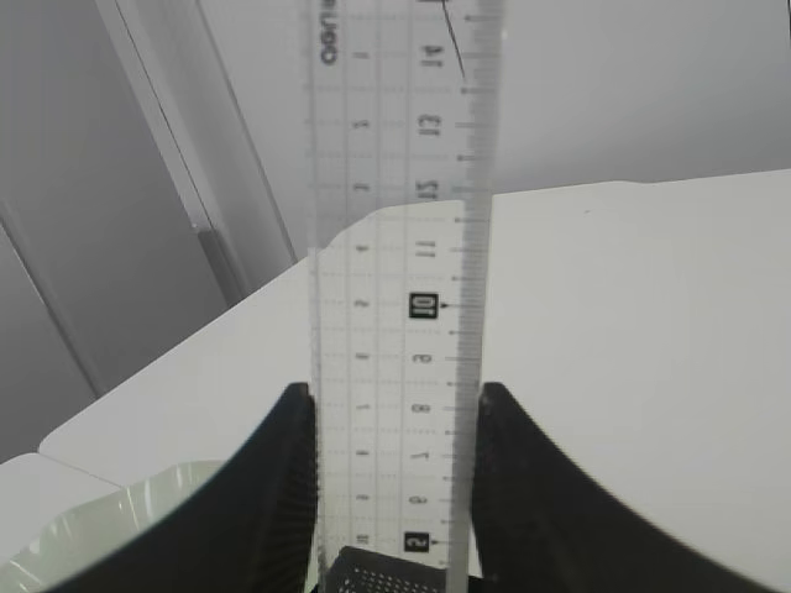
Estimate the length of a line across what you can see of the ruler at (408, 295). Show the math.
Physical size: about 2.9 cm
Opposite edges: (312, 295), (483, 295)
Apparent size = 483 - 312 = 171 px
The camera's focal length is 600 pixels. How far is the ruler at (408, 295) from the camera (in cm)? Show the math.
Distance from the camera = focal length * physical size / apparent size = 600 * 2.9 / 171 = 10.2 cm
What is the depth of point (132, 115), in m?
1.221
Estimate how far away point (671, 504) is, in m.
0.303
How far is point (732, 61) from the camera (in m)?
0.701
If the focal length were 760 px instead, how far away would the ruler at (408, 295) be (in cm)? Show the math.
Distance from the camera = focal length * physical size / apparent size = 760 * 2.9 / 171 = 12.9 cm
